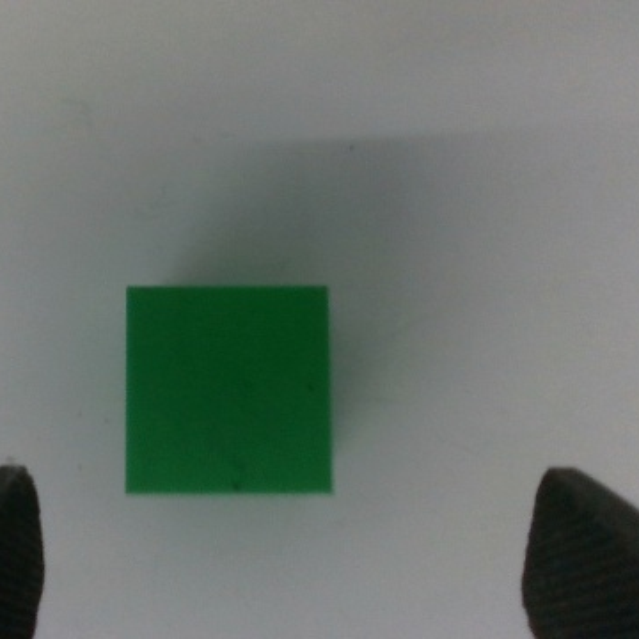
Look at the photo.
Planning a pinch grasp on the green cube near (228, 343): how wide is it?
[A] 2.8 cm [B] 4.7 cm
[B]
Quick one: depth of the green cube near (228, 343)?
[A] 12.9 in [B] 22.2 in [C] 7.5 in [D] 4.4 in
[C]
